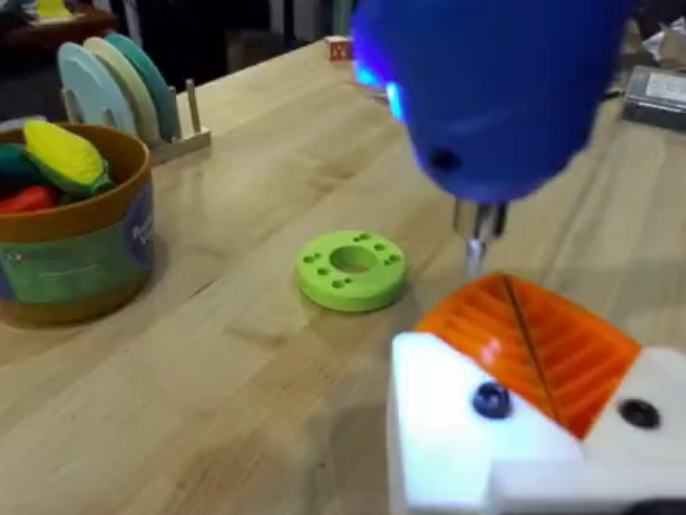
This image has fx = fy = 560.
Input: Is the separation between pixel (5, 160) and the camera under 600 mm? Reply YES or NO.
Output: YES
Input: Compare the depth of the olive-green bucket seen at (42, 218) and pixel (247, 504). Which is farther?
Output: the olive-green bucket seen at (42, 218)
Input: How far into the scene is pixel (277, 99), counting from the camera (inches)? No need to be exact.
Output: 31 in
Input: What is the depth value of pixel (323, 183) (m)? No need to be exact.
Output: 0.59 m
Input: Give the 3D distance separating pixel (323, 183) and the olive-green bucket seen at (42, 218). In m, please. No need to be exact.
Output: 0.30 m
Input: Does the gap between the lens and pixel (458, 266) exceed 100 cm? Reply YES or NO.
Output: NO
